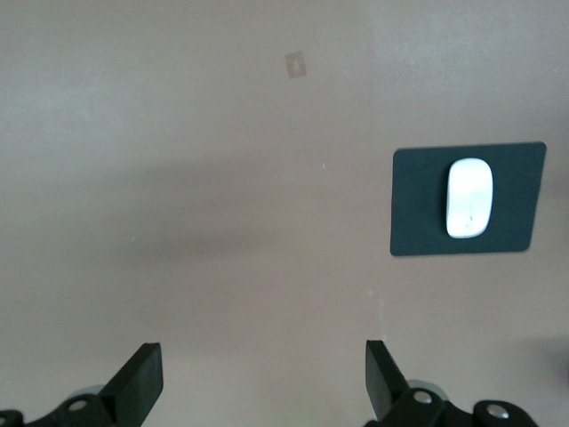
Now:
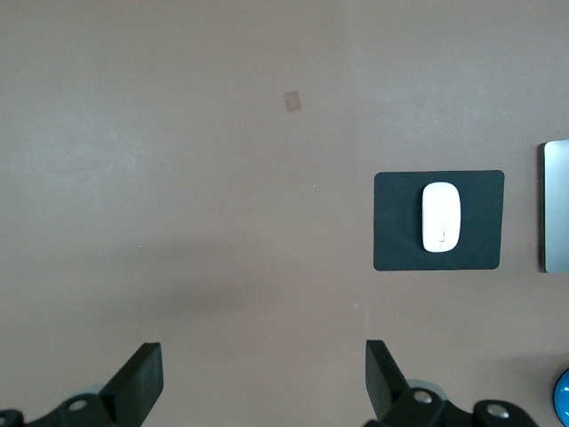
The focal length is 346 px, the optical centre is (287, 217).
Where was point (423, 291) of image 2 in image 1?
[444, 276]
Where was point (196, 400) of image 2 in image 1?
[206, 386]
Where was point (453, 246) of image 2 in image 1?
[481, 230]
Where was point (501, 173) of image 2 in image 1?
[543, 145]
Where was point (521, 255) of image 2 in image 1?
[556, 237]
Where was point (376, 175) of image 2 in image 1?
[396, 152]
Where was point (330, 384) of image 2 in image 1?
[342, 369]
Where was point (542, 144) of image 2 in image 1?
out of view
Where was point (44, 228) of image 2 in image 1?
[24, 221]
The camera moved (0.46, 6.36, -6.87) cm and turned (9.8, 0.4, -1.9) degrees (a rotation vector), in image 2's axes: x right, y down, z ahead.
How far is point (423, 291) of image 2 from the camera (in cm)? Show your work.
In image 1: (444, 276)
Lens distortion: small
Without the rotation = (444, 276) rotated by (-9.8, -0.4, 1.9) degrees = (445, 345)
Parallax in y = 345 - 291 = 54 px
Pixels from centre = 345 - 217 = 128 px
Depth = (focal length * move down - pixels from centre * move ahead) / parallax = (346 * 6.36 - 128 * (-6.87)) / 54 = (2200.56 - (-879.36)) / 54 = 3079.92 / 54 = 57.0 cm
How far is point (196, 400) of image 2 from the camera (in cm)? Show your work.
In image 1: (206, 386)
Lens distortion: small
Without the rotation = (206, 386) rotated by (-9.8, -0.4, 1.9) degrees = (187, 464)
Parallax in y = 464 - 400 = 64 px
Pixels from centre = 464 - 217 = 247 px
Depth = (focal length * move down - pixels from centre * move ahead) / parallax = (346 * 6.36 - 247 * (-6.87)) / 64 = (2200.56 - (-1696.89)) / 64 = 3897.45 / 64 = 60.9 cm
